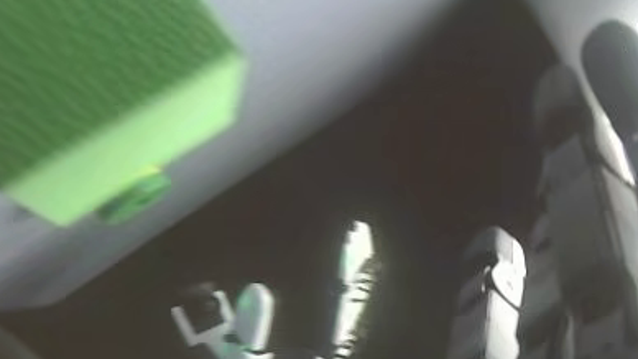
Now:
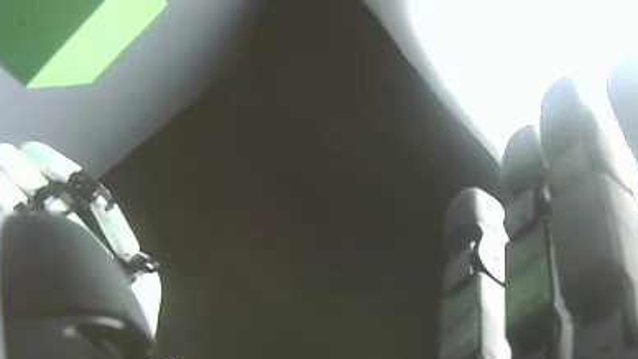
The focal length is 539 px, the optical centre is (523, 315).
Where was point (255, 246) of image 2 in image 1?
[391, 249]
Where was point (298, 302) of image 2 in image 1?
[420, 310]
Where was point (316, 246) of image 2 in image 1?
[447, 259]
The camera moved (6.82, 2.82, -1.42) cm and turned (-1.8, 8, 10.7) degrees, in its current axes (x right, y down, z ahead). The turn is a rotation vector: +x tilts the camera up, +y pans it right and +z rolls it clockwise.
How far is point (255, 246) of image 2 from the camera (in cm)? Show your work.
Same point in image 1: (391, 249)
Lens distortion: small
Without the rotation = (391, 249) rotated by (1.8, -8, -10.7) degrees = (295, 263)
Disparity in x = 295 - 255 = 40 px
Pixels from centre = 295 - 523 = -228 px
Depth = (focal length * move right - pixels from centre * move ahead) / disparity = (539 * 6.82 - (-228) * (-1.42)) / 40 = (3675.98 - 323.76) / 40 = 3352.22 / 40 = 83.8 cm
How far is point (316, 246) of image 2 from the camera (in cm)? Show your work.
Same point in image 1: (447, 259)
Lens distortion: small
Without the rotation = (447, 259) rotated by (1.8, -8, -10.7) degrees = (357, 263)
Disparity in x = 357 - 316 = 41 px
Pixels from centre = 357 - 523 = -166 px
Depth = (focal length * move right - pixels from centre * move ahead) / disparity = (539 * 6.82 - (-166) * (-1.42)) / 41 = (3675.98 - 235.72) / 41 = 3440.26 / 41 = 83.9 cm
